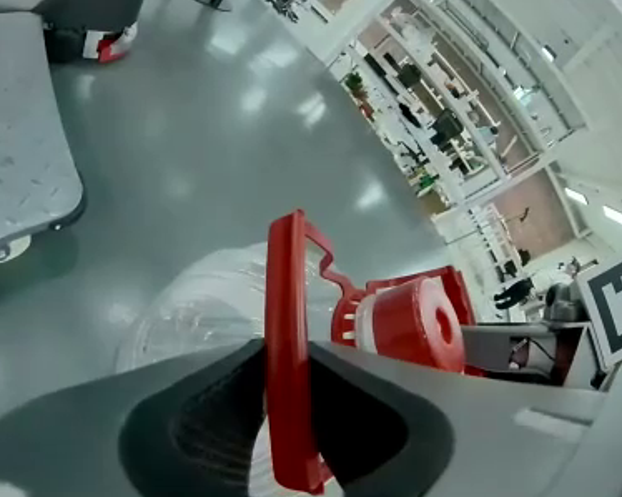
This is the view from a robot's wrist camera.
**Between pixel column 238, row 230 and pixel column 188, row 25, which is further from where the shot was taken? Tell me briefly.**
pixel column 188, row 25

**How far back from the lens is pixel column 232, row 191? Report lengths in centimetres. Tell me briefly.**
About 75.3 cm from the camera.

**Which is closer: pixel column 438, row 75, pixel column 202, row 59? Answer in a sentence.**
Pixel column 202, row 59 is in front.

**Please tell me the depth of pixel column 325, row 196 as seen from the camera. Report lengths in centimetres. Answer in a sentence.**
That's 112.6 cm.

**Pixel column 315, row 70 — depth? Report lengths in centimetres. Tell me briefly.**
194.4 cm from the camera.

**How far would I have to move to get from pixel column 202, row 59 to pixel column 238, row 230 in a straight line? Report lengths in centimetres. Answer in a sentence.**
It comes to 91.0 cm.

